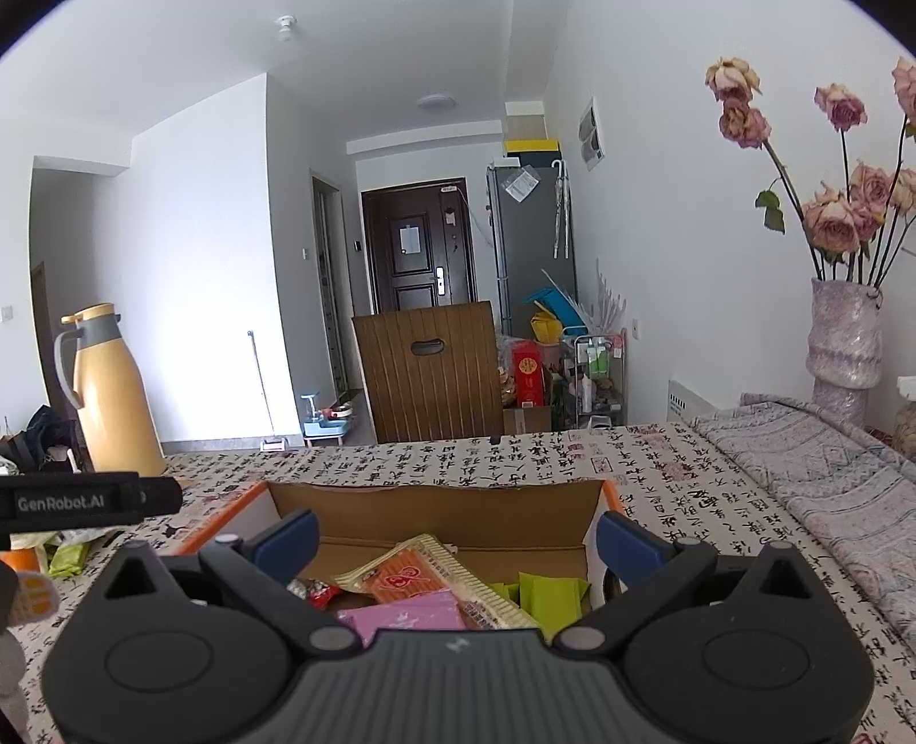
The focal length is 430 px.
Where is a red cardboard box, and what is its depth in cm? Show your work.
Pixel: (526, 357)
Opposite edges: (524, 340), (531, 405)
Size in the image = sqrt((531 - 524)^2 + (405 - 340)^2) = 65 px
Real size ≈ 28.9 cm
Distance from the camera = focal length * real size / size in the image = 430 * 28.9 / 65 = 191.2 cm
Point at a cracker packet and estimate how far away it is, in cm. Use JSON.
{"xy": [418, 566], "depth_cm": 30.9}
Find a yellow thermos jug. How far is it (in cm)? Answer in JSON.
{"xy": [106, 394], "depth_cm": 49.7}
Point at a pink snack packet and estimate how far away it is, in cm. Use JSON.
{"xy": [434, 610], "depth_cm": 23.5}
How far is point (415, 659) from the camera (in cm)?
5.1
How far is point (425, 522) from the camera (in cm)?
36.9
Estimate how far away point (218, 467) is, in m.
0.61
